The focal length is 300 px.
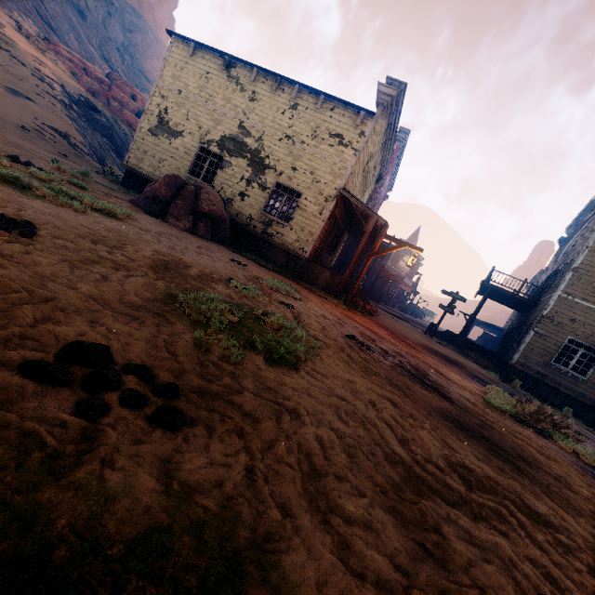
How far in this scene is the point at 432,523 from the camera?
181 cm

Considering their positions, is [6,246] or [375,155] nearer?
[6,246]

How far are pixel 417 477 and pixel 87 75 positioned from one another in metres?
43.9

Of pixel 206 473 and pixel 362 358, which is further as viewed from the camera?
pixel 362 358

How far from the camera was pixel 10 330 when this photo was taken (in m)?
1.61

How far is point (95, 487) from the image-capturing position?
3.49 feet

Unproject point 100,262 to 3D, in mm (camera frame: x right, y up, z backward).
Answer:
(-2326, 412, -3520)

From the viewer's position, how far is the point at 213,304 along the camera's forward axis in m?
3.68

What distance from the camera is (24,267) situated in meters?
2.47

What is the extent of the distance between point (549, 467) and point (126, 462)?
5517 millimetres

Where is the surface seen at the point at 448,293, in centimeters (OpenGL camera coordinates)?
(970, 27, -1911)

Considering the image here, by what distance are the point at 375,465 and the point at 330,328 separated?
4236mm

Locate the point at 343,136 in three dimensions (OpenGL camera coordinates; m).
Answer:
(1.86, 6.51, -12.01)

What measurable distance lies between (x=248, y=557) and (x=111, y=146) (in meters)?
30.3

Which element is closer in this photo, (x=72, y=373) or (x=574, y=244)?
(x=72, y=373)

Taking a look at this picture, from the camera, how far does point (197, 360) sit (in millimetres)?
2418

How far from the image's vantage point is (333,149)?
39.8 ft

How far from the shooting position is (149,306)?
299 centimetres

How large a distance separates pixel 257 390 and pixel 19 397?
1.46 m

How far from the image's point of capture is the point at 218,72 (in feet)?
42.7

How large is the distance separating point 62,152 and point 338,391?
19.1 meters

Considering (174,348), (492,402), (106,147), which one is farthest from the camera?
(106,147)

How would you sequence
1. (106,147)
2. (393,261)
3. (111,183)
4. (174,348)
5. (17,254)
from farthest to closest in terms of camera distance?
(393,261), (106,147), (111,183), (17,254), (174,348)
